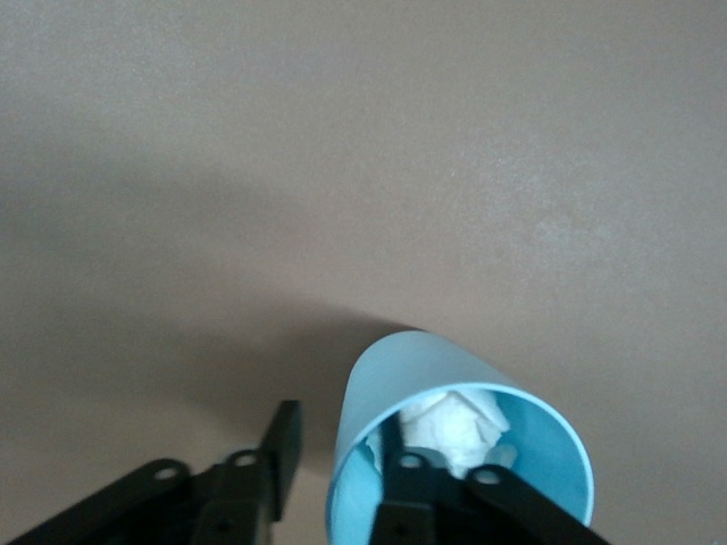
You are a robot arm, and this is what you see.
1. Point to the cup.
x=443, y=380
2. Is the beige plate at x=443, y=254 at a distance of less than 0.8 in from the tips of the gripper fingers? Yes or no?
I don't see any beige plate in this image.
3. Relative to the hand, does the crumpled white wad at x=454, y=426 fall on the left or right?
I'd say right.
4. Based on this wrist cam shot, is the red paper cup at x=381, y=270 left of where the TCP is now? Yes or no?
There isn't a red paper cup in this view.
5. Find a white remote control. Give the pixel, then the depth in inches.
This photo doesn't show any white remote control.
